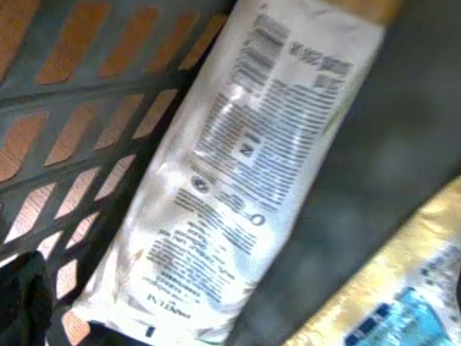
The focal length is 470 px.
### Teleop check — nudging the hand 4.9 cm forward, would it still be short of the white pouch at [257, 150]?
yes

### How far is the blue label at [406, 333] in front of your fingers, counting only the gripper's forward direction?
approx. 5.8 cm

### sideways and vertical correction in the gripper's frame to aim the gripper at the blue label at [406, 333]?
6.1 cm right, then 9.1 cm down

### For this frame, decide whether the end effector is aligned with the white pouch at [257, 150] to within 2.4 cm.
yes

